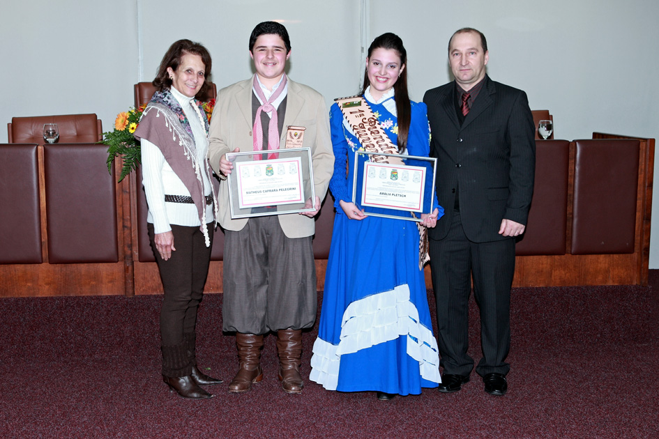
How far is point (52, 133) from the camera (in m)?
3.299
